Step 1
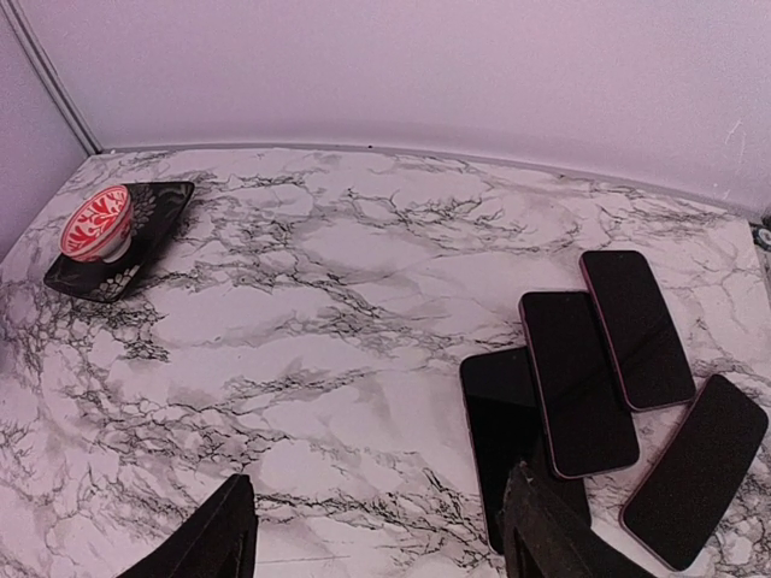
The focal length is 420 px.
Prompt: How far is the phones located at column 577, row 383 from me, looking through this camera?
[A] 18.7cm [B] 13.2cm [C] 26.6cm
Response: C

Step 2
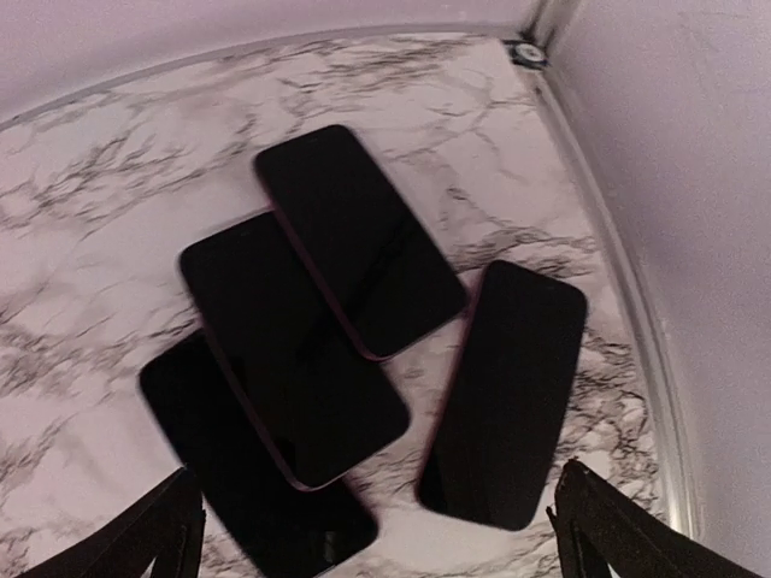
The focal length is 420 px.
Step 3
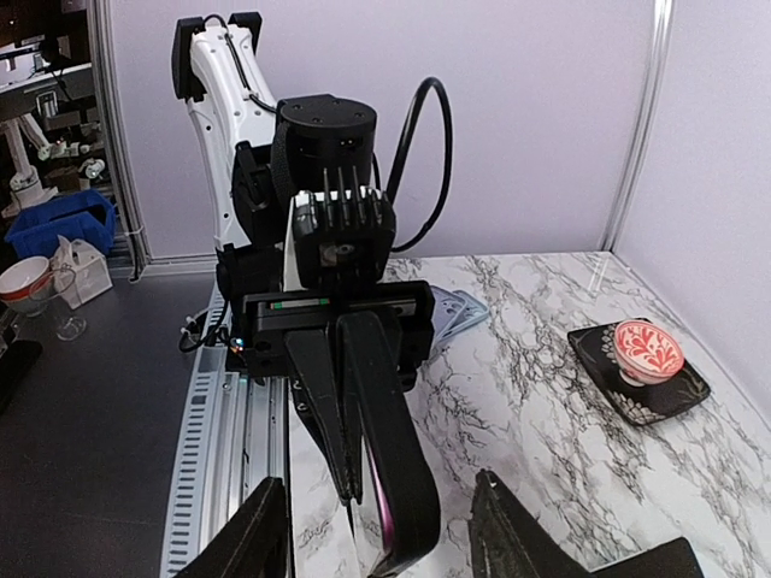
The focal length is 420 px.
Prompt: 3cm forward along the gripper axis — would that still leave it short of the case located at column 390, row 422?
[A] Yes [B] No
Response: B

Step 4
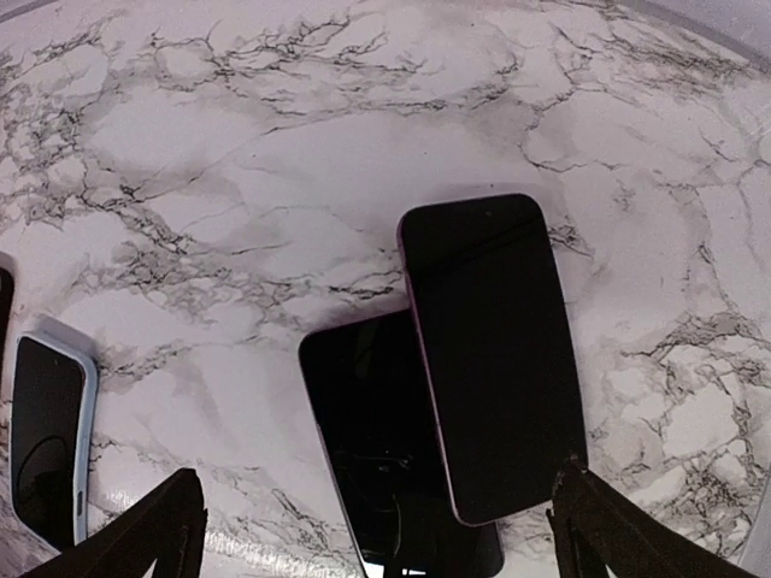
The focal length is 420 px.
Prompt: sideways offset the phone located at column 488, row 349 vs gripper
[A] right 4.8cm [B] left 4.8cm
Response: A

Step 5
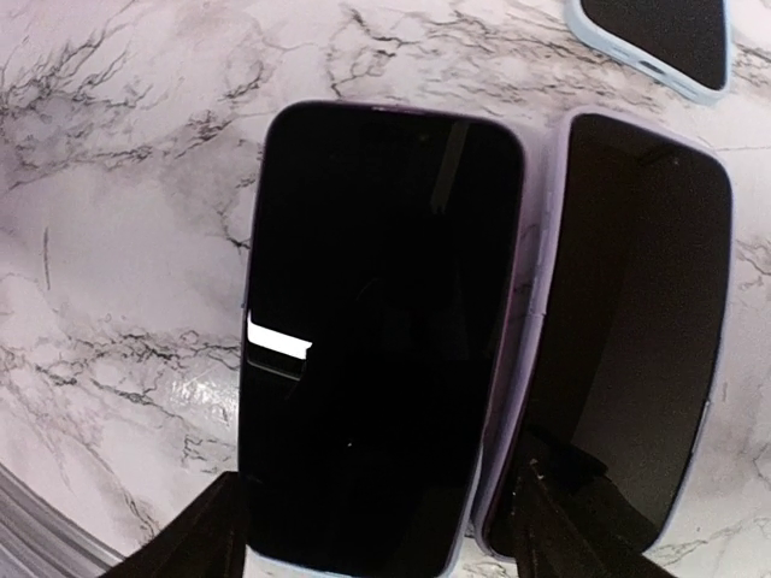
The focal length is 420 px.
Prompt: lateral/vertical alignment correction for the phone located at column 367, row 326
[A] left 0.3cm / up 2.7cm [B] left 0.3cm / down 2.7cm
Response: A

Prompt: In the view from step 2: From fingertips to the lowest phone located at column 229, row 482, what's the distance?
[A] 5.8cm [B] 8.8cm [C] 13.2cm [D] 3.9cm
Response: C

